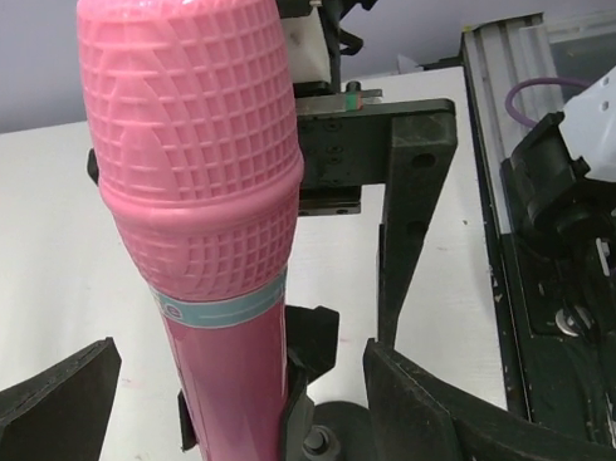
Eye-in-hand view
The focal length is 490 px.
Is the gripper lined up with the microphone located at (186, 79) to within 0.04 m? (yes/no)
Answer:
no
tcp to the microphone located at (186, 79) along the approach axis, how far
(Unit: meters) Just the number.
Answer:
0.006
